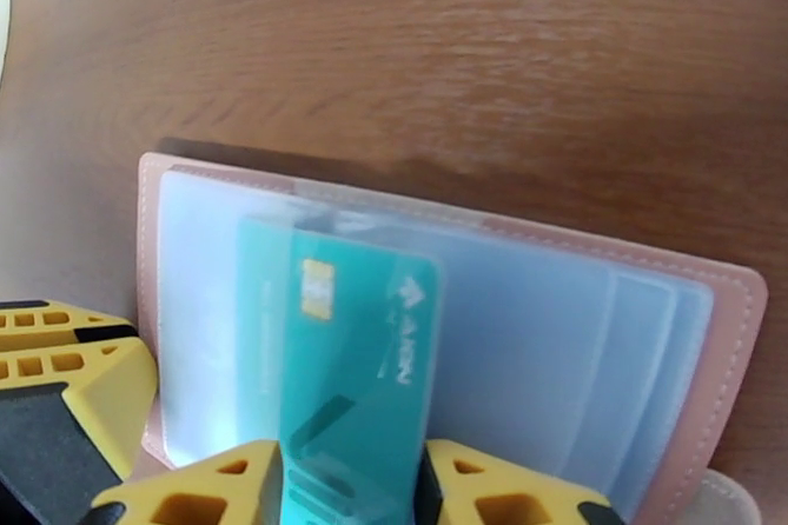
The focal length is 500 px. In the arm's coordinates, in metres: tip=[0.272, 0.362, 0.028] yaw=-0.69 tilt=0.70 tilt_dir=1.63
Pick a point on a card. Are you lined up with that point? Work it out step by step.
Card: pixel (358, 339)
Spot straight below the gripper: (378, 445)
Offset right in the picture ≈ -0.002 m
Offset up in the picture ≈ 0.023 m
Picture right, in the arm's axes = (cos(yaw), sin(yaw)) = (cos(-0.69), sin(-0.69)) = (0.771, -0.637)
Picture up, in the arm's axes = (-sin(yaw), cos(yaw)) = (0.637, 0.771)
Move = offset right × picture right + offset up × picture up = -0.002 × (0.771, -0.637) + 0.023 × (0.637, 0.771) = (0.013, 0.019) m
Target = tip + move = (0.272, 0.362) + (0.013, 0.019) = (0.285, 0.381) m
Length of the move = √(0.013² + 0.019²) = 0.023 m
Lined up (within 0.02 m)? 0.023 ≥ 0.02, so no
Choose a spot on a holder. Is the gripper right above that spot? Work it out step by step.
Holder: pixel (734, 305)
Spot straight below the gripper: (378, 445)
Offset right in the picture ≈ 0.067 m
Offset up in the picture ≈ 0.028 m
Picture right, in the arm's axes = (cos(yaw), sin(yaw)) = (cos(-0.69), sin(-0.69)) = (0.771, -0.637)
Picture up, in the arm's axes = (-sin(yaw), cos(yaw)) = (0.637, 0.771)
Move = offset right × picture right + offset up × picture up = 0.067 × (0.771, -0.637) + 0.028 × (0.637, 0.771) = (0.069, -0.021) m
Target = tip + move = (0.272, 0.362) + (0.069, -0.021) = (0.341, 0.341) m
Length of the move = √(0.069² + (-0.021)²) = 0.072 m
Lined up (within 0.02 m)? 0.072 ≥ 0.02, so no
